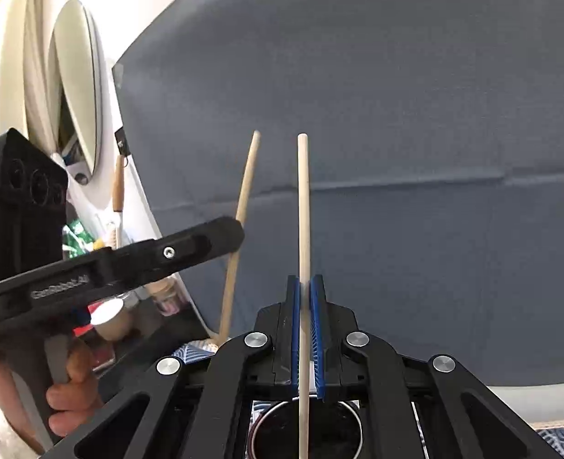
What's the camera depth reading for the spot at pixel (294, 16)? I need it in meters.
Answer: 0.220 meters
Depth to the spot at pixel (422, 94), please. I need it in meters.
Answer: 0.194 meters
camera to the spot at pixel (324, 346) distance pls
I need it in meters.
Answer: 0.081 meters
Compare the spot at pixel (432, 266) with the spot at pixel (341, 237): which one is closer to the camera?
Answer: the spot at pixel (432, 266)
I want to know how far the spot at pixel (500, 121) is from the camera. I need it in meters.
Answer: 0.164 meters
